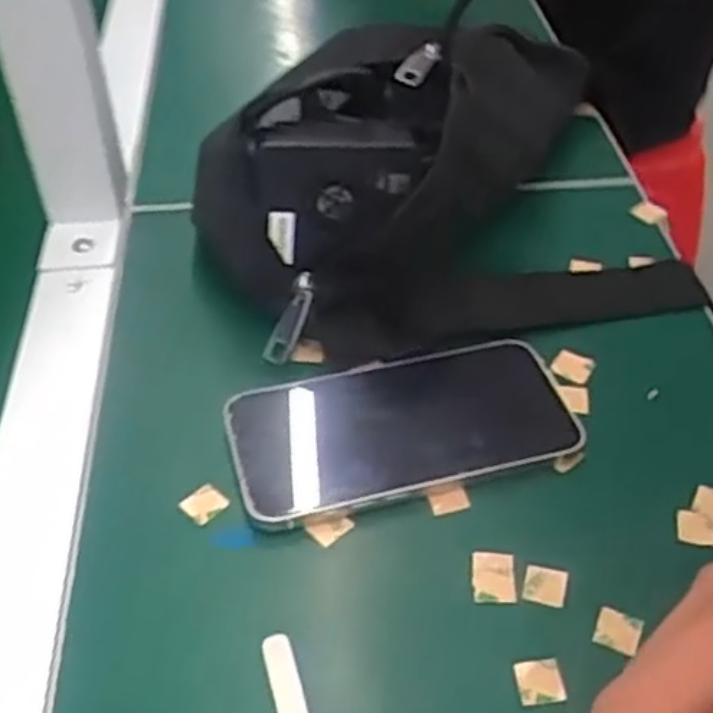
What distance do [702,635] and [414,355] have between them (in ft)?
0.724

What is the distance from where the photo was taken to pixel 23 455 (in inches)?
19.64

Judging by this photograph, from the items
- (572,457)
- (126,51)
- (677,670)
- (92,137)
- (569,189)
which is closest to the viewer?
(677,670)

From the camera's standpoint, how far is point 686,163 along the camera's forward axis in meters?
1.255

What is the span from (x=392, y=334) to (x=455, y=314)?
31 millimetres

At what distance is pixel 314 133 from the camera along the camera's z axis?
1.438 feet

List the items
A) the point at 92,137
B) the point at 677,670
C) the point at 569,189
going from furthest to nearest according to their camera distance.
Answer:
the point at 569,189
the point at 92,137
the point at 677,670

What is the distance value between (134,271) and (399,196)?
7.25 inches

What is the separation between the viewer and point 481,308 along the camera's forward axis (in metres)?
0.451

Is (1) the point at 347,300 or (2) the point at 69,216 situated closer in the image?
(1) the point at 347,300

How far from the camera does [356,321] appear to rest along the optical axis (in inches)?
17.51

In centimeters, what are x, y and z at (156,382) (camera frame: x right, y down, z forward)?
(-11.5, 1.5, 54.6)

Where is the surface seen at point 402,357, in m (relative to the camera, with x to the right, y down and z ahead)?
(0.022, 0.001, 0.442)

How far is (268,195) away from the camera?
0.435 metres

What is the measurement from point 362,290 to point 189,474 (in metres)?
0.179

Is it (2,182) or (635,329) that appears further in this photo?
(2,182)

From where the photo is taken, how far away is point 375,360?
443 millimetres

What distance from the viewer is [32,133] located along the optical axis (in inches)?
19.37

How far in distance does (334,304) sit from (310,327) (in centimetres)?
1.6

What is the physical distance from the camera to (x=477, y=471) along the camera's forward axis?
1.270 feet

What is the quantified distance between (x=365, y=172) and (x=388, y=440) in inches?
4.95

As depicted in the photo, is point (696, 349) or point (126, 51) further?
point (126, 51)

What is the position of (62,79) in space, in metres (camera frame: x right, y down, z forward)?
(-0.147, -0.138, 0.470)
